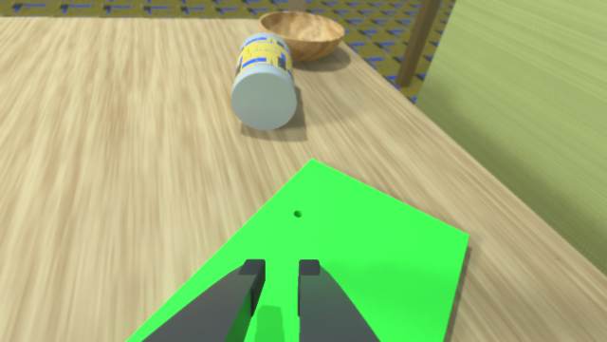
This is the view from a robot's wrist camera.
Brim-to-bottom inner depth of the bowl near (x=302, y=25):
0.03 metres
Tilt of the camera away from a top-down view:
48°
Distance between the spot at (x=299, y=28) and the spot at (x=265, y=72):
0.25 metres
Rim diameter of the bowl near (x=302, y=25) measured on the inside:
0.11 metres
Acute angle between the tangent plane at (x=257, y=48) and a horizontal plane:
16°
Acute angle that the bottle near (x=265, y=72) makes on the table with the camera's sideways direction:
85°
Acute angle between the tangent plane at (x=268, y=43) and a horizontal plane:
6°
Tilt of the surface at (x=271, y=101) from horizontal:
90°
